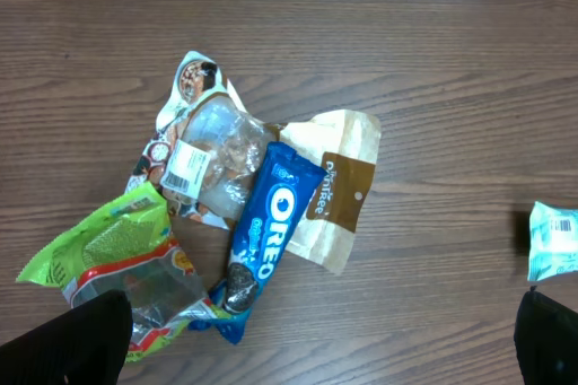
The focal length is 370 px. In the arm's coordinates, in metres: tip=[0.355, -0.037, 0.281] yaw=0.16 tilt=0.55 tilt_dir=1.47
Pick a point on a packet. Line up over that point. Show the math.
Packet: at (563, 253)
Going straight down, the gripper lands at: (275, 239)
Error right in the image ≈ 0.313 m
Error up in the image ≈ -0.017 m
Image right, in the arm's axes = (cos(yaw), sin(yaw)) = (cos(0.16), sin(0.16)) = (0.987, 0.159)
Image up, in the arm's axes = (-sin(yaw), cos(yaw)) = (-0.159, 0.987)
Move = error right * image right + error up * image up = 0.313 * (0.987, 0.159) + (-0.017) * (-0.159, 0.987) = (0.312, 0.033) m
Target = tip + move = (0.355, -0.037) + (0.312, 0.033) = (0.667, -0.004) m
Distance to move = sqrt(0.312^2 + 0.033^2) = 0.314 m
Lined up before moving (within 0.02 m)? 0.314 >= 0.02, so no
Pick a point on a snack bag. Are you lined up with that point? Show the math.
Snack bag: at (117, 253)
Going straight down, the gripper lands at: (275, 239)
Error right in the image ≈ -0.132 m
Error up in the image ≈ -0.012 m
Image right, in the arm's axes = (cos(yaw), sin(yaw)) = (cos(0.16), sin(0.16)) = (0.987, 0.159)
Image up, in the arm's axes = (-sin(yaw), cos(yaw)) = (-0.159, 0.987)
Move = error right * image right + error up * image up = -0.132 * (0.987, 0.159) + (-0.012) * (-0.159, 0.987) = (-0.128, -0.033) m
Target = tip + move = (0.355, -0.037) + (-0.128, -0.033) = (0.227, -0.070) m
Distance to move = sqrt((-0.128)^2 + (-0.033)^2) = 0.132 m
Lined up (within 0.02 m)? 0.132 >= 0.02, so no
